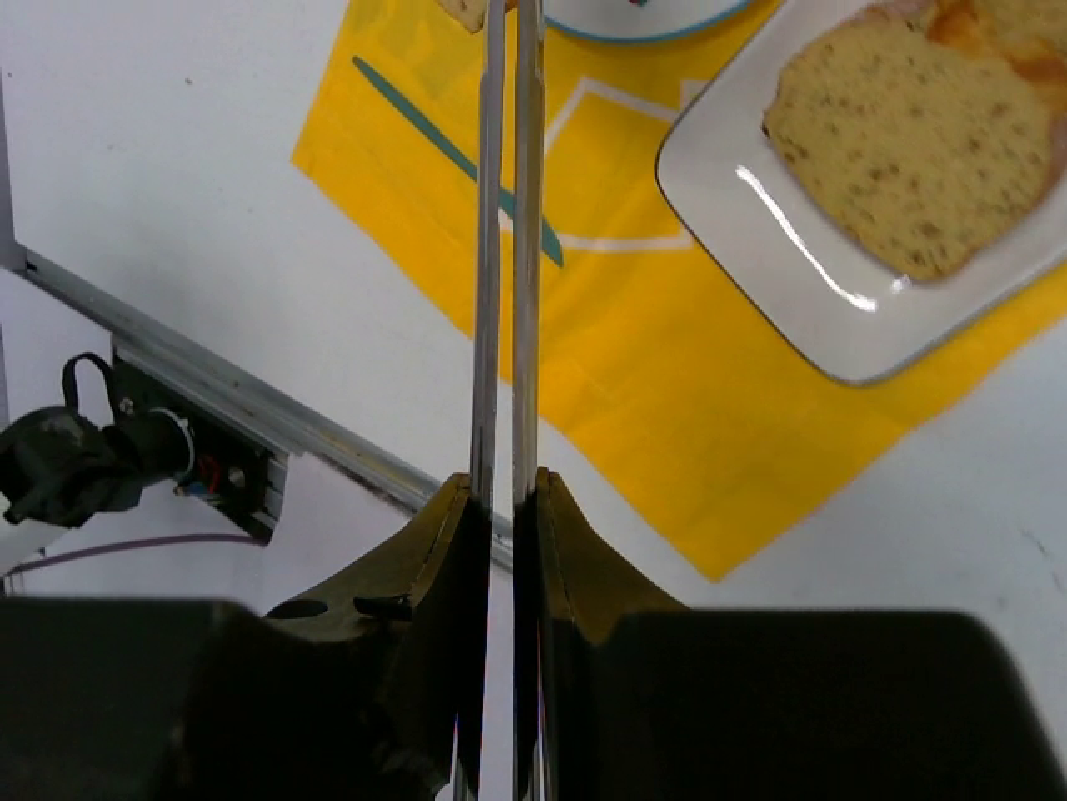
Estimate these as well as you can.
In a horizontally flipped, selfie-style version of this photo, is the white tray near 857,321 on the left or right?
1. right
2. left
Answer: 2
If I pad the canvas so the white tray near 857,321 ends up centred, which side needs the extra padding, right or left?
1. right
2. left
Answer: 1
